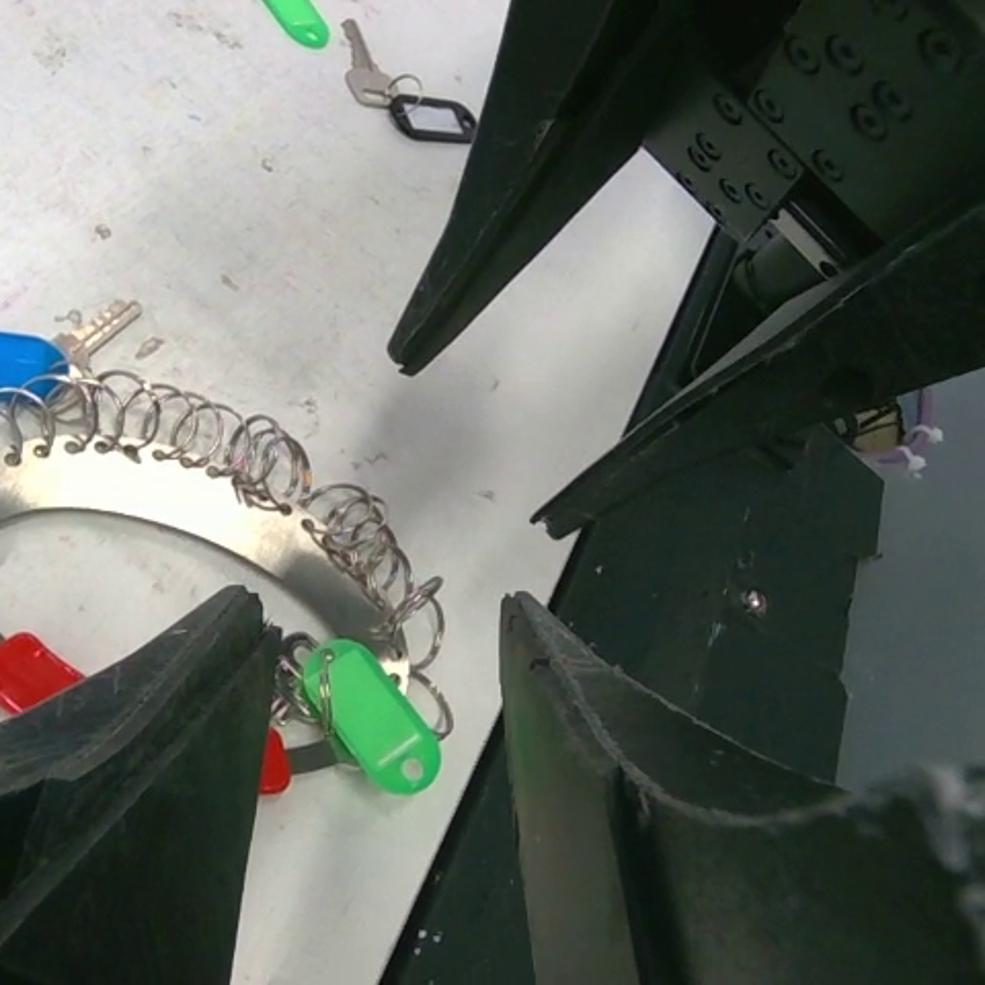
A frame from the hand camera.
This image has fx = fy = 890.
Suppose a radar at the camera lens pinged once. Would the echo off the silver-shafted key seen at 368,83 arrive before the echo off the green key seen at 380,729? Format: JSON
Answer: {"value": "no"}
For an observer way out past the silver-shafted key seen at 368,83 and the green key seen at 380,729, facing the camera, which would be the background object, the silver-shafted key seen at 368,83 or the green key seen at 380,729? Format: JSON
Answer: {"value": "the green key"}
Sorting by position in the frame with the lowest in the image listed first, which of the silver-shafted key seen at 368,83 or the green key seen at 380,729 comes first? Format: JSON
Answer: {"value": "the green key"}
